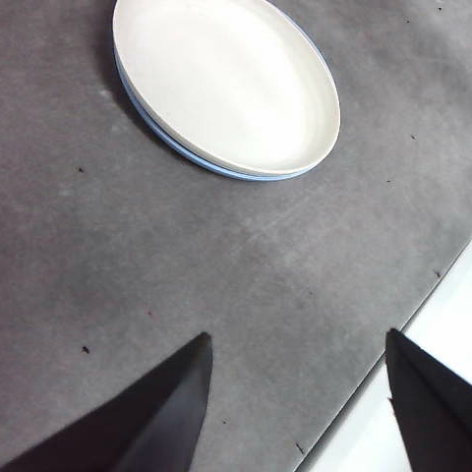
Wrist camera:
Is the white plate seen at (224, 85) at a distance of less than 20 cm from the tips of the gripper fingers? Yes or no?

no

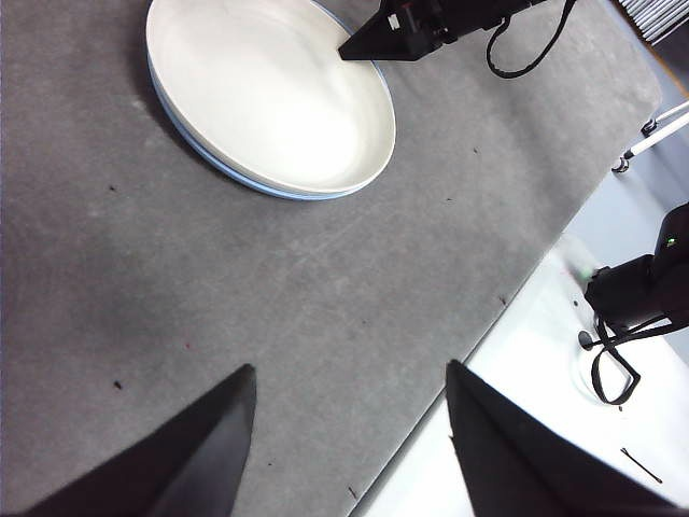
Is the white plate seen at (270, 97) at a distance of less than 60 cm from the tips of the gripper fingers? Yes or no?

yes

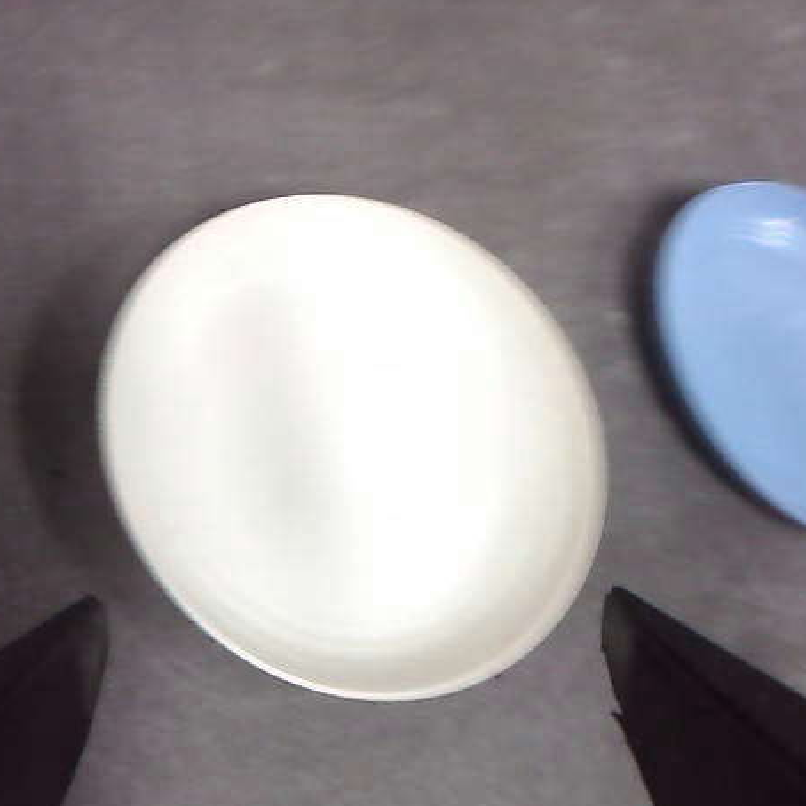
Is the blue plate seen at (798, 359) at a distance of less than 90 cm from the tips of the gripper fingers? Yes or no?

yes

